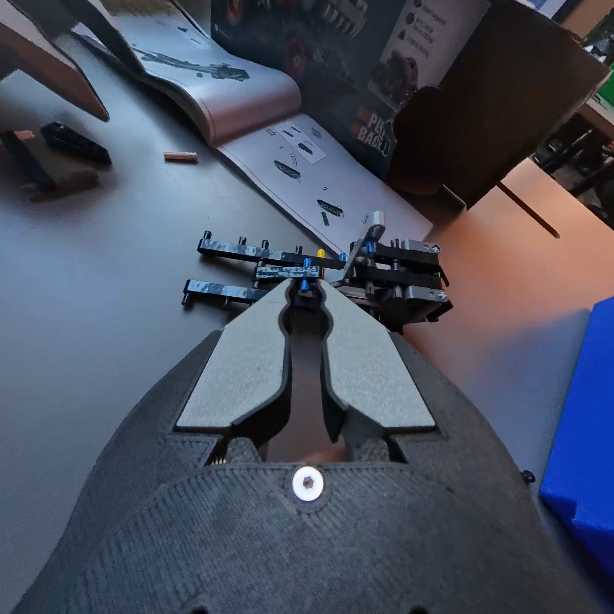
What's the depth of the spot at 92,272 in this frame, in millimeters?
=> 151 millimeters
What's the depth of the spot at 63,74 in this frame, in millimeters?
=> 147 millimeters
What's the depth of the spot at 247,328 in this frame, in millimeters?
=> 97 millimeters
What's the depth of the spot at 290,58 in this frame, in millimeters?
=> 259 millimeters
What's the depth of the spot at 6,22 in this frame, in millimeters?
=> 128 millimeters
What's the depth of the spot at 559,353 in this frame, in millimeters?
=> 255 millimeters
